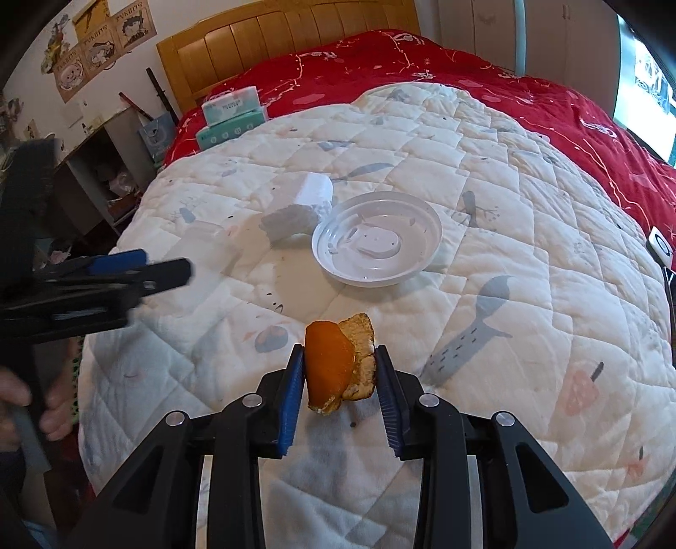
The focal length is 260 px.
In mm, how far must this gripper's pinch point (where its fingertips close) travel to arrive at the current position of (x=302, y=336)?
38

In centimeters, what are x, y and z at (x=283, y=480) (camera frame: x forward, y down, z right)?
(10.5, 10.0, -2.8)

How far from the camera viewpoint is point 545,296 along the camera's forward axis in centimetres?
13.0

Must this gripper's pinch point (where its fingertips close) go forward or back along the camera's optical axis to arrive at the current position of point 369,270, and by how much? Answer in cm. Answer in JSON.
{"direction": "forward", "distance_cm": 4.9}

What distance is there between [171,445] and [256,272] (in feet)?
0.532

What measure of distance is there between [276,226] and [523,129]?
48.2 centimetres

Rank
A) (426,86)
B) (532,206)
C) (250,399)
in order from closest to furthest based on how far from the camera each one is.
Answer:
(250,399), (532,206), (426,86)

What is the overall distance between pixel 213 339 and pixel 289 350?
2.27 inches

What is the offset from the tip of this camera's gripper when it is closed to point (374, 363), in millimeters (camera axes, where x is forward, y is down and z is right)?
(-19, -3, 15)

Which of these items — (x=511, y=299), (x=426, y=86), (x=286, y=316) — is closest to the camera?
(x=511, y=299)

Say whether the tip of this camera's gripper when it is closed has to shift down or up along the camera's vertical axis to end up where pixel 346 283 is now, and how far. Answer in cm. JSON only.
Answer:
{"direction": "up", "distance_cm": 3.9}

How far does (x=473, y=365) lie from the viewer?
114mm

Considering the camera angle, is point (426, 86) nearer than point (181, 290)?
No

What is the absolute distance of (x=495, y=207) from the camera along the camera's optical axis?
0.656 ft

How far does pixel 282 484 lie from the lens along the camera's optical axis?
0.341 feet

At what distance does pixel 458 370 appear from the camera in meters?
0.117

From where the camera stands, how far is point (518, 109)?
426mm

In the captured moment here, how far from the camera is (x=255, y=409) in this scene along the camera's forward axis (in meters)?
0.071

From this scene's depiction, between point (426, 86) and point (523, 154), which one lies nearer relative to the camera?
point (523, 154)

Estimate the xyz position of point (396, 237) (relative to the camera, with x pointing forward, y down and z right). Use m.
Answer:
(0.188, -0.037, 0.044)

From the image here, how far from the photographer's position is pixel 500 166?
9.70 inches

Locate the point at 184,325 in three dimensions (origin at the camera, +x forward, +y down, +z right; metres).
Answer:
(0.171, 0.029, -0.115)

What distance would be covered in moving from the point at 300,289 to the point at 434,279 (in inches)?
3.67

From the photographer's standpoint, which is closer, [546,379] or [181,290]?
[546,379]

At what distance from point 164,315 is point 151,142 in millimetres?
1713

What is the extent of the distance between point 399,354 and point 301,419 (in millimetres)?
64

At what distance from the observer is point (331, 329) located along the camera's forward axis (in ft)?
0.383
